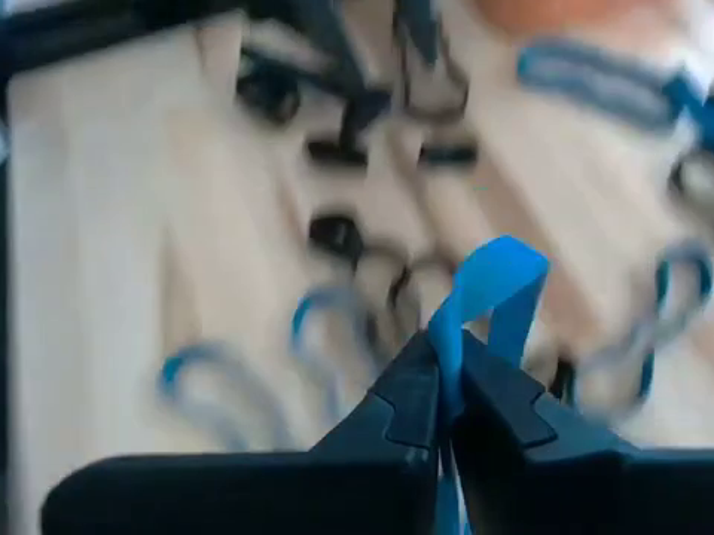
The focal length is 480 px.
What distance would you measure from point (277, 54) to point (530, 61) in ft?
0.774

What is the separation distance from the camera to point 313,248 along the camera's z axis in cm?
37.9

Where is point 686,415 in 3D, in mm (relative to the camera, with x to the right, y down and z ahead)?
(213, 96, 292)

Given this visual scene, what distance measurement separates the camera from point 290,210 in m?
0.401

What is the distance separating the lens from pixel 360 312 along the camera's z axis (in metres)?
0.351

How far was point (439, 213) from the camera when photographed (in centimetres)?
38.3

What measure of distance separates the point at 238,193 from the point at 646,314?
330 mm

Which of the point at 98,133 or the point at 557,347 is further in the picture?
the point at 98,133

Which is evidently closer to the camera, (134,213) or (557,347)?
(557,347)

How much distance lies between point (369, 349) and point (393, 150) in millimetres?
178

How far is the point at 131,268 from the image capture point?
1.293ft

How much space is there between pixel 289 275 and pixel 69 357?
0.167 meters

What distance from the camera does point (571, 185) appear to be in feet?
1.246

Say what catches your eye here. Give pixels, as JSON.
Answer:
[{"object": "flat blue rubber band", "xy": [494, 297]}]

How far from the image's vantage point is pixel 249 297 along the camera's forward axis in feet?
1.213

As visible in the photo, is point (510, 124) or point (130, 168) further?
point (130, 168)

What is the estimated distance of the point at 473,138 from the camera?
16.17 inches

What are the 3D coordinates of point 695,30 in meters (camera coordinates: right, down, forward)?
(0.330, -0.232, 0.440)
